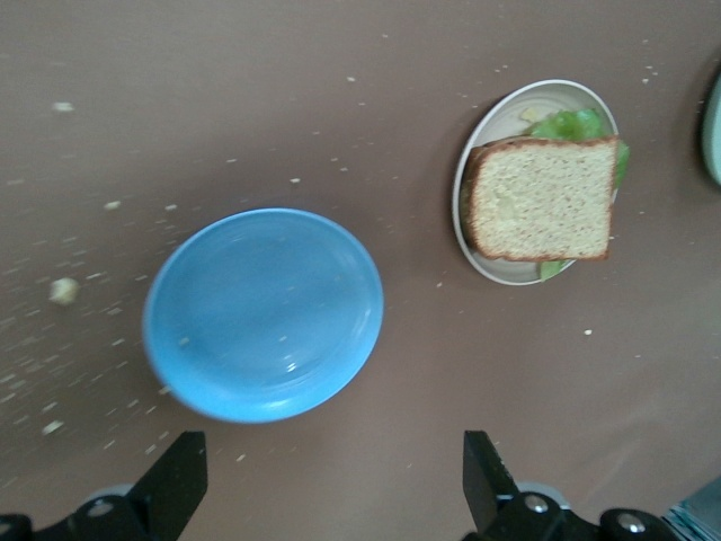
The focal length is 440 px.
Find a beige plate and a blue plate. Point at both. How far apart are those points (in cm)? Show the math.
Beige plate: pixel (549, 96), depth ≈ 40.8 cm
Blue plate: pixel (264, 309), depth ≈ 38.4 cm
Offset in the image plane ≈ 32.8 cm
Depth offset = 40.8 - 38.4 = 2.4 cm
Straight-line distance = sqrt(offset in the image plane^2 + depth offset^2) = sqrt(32.8^2 + 2.4^2) = 32.9 cm
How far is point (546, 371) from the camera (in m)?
0.55
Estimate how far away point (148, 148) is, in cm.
31.6
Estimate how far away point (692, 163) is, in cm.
52.1
